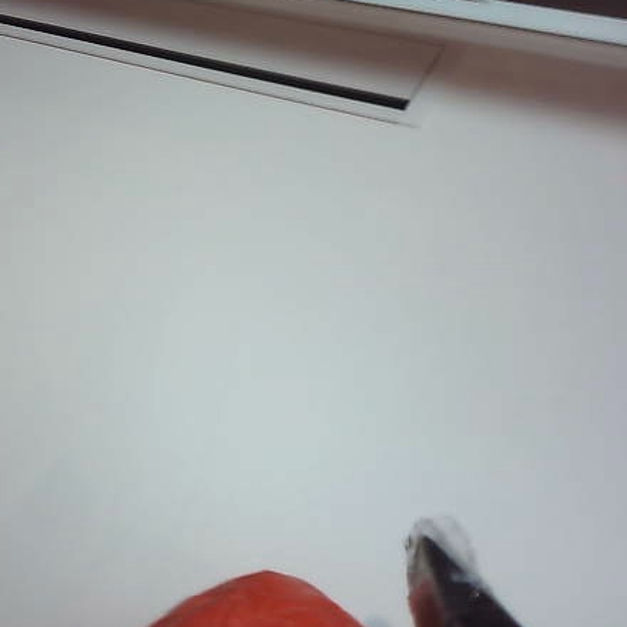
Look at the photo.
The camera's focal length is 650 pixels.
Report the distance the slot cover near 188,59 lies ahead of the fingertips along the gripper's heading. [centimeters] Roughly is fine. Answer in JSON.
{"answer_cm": 44}

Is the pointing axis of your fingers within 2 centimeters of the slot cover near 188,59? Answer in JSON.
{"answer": false}

